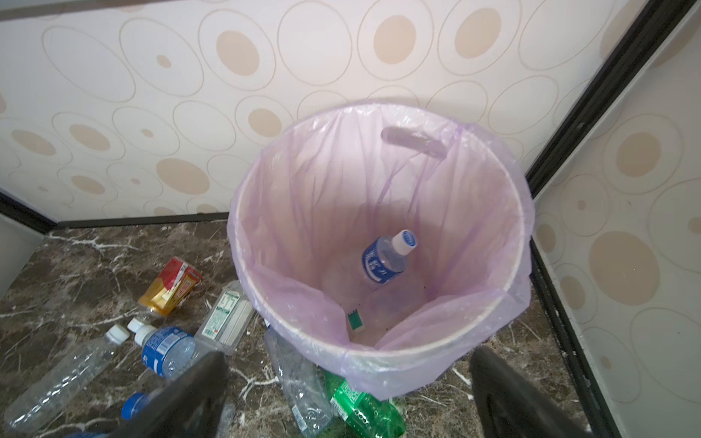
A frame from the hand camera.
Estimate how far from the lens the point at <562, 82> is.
15.7 inches, roughly.
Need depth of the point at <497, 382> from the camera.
I'd say 2.9 inches.
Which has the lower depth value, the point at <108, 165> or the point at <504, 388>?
The point at <504, 388>, it seems.
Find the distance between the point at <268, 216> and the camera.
The depth is 11.4 inches.
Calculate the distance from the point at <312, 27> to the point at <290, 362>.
Close to 17.9 inches.
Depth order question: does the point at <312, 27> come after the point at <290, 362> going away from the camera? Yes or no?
no
